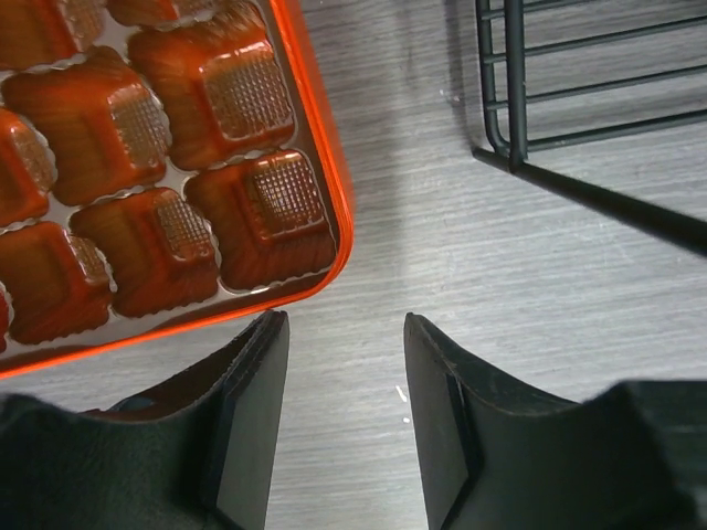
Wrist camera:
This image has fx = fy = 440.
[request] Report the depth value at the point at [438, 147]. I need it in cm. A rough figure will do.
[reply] 18 centimetres.
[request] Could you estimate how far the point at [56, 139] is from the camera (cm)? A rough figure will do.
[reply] 16 centimetres.
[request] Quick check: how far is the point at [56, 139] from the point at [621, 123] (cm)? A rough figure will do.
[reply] 22 centimetres.
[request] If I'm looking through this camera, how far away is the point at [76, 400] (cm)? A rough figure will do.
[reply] 23 centimetres.
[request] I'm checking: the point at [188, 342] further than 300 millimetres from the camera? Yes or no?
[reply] No.
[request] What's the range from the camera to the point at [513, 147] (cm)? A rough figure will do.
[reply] 13 centimetres.
